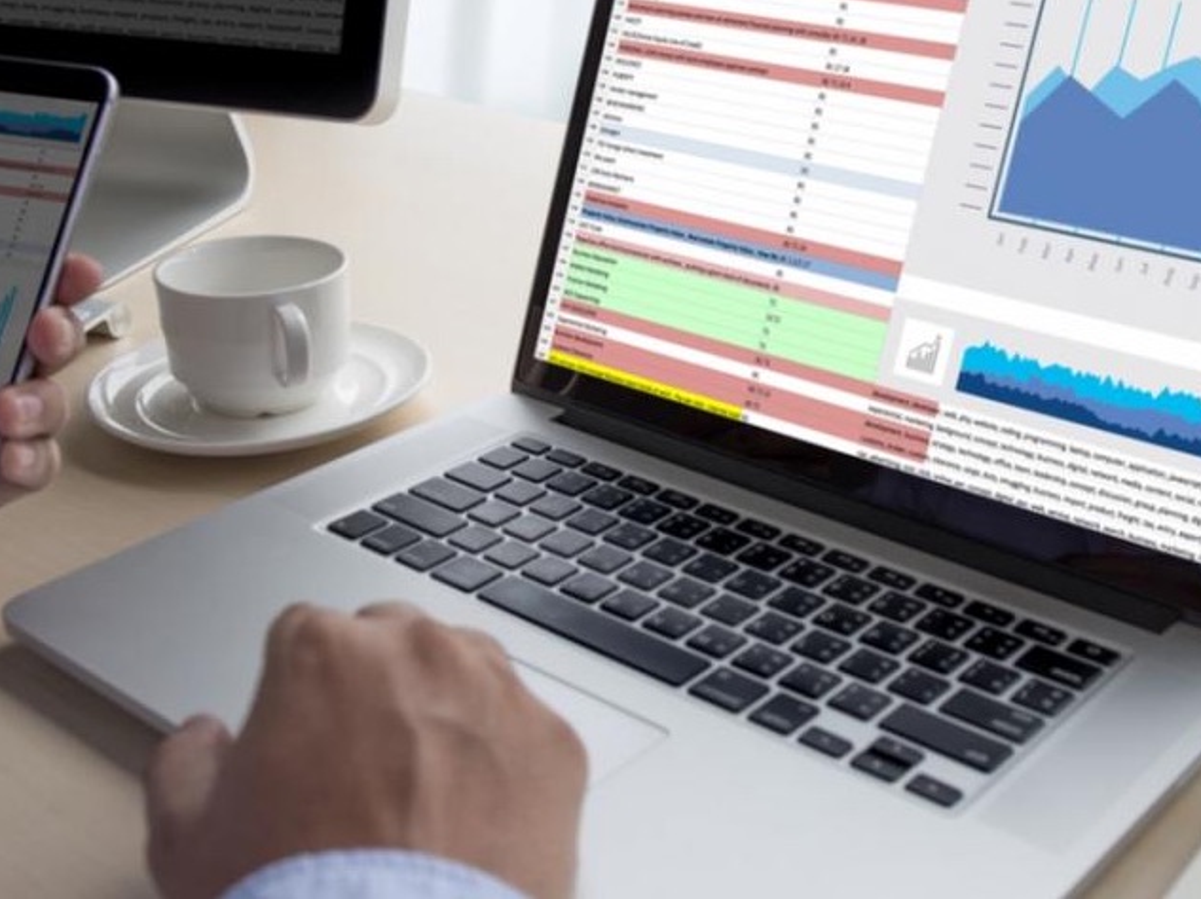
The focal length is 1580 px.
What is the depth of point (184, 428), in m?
0.83
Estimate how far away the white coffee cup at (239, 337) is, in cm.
79.3
